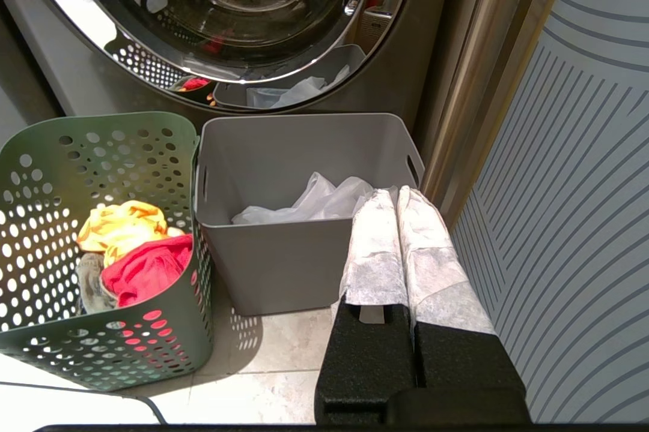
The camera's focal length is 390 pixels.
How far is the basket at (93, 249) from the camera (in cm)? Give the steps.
True span ~ 42.9 cm
Opposite edges: (92, 116), (95, 388)
Span in the image = sqrt((95 - 92)**2 + (388 - 116)**2) = 272 px
Distance = focal length * true span / span in the image = 390 * 42.9 / 272 = 61.5 cm
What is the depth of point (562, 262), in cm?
27.7
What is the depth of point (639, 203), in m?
0.214
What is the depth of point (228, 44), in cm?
62.8
